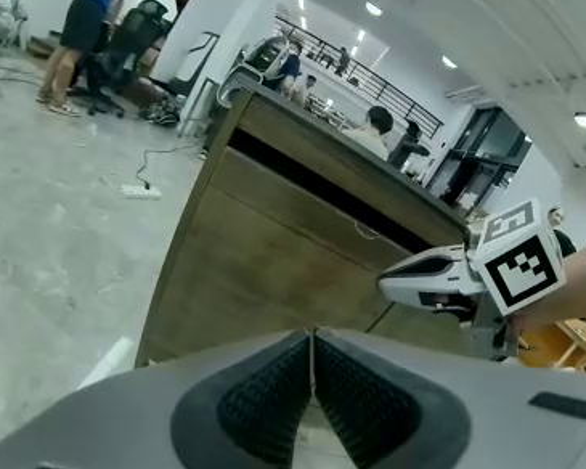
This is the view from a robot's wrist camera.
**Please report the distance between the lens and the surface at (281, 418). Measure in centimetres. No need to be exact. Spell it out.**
Nine centimetres

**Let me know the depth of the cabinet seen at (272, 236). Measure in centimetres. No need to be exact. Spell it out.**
Thirty-seven centimetres

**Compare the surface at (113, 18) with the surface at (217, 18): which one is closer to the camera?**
The surface at (113, 18)

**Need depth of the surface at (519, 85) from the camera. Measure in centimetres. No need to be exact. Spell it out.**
Two hundred ten centimetres

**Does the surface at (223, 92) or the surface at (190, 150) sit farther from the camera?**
The surface at (190, 150)

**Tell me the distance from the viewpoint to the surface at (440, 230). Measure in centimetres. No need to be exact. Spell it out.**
Thirty-six centimetres

